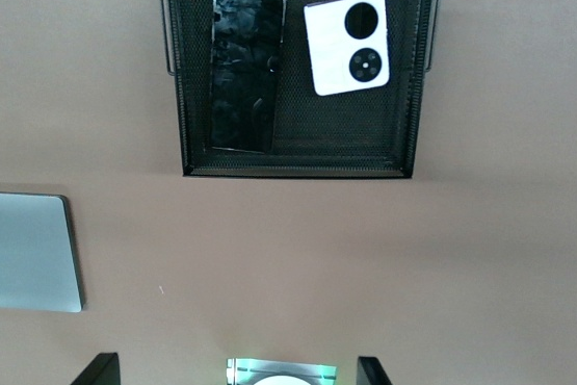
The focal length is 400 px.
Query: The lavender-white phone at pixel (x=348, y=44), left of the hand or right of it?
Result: right
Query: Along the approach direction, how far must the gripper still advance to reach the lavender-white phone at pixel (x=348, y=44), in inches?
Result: 9.6 in
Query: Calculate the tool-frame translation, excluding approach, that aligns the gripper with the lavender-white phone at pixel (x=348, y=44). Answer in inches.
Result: 3.5 in right, then 7.9 in up
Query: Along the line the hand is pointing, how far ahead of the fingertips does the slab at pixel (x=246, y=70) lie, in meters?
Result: 0.266 m
